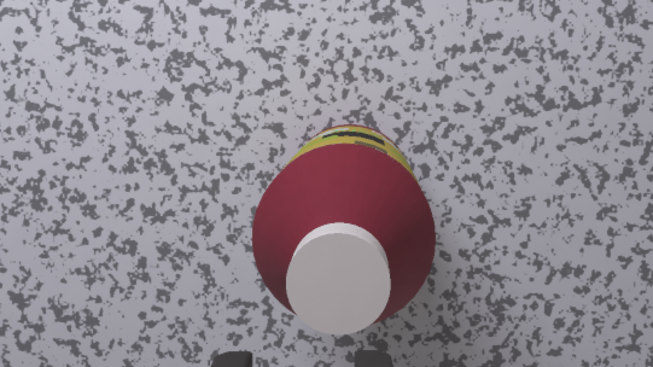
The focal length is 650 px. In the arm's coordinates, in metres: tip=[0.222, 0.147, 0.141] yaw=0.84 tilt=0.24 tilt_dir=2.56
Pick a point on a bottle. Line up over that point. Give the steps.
Bottle: pixel (342, 251)
Spot straight below the gripper: (323, 265)
Error right in the image ≈ 0.005 m
Error up in the image ≈ 0.003 m
Image right, in the arm's axes = (cos(yaw), sin(yaw)) = (cos(0.84), sin(0.84)) = (0.667, 0.745)
Image up, in the arm's axes = (-sin(yaw), cos(yaw)) = (-0.745, 0.667)
Move = error right × image right + error up × image up = 0.005 × (0.667, 0.745) + 0.003 × (-0.745, 0.667) = (0.001, 0.006) m
New position = tip + move = (0.222, 0.147) + (0.001, 0.006) = (0.223, 0.153) m
Distance to move = √(0.001² + 0.006²) = 0.006 m
Lined up to begin with (within 0.02 m)? 0.006 < 0.02, so yes
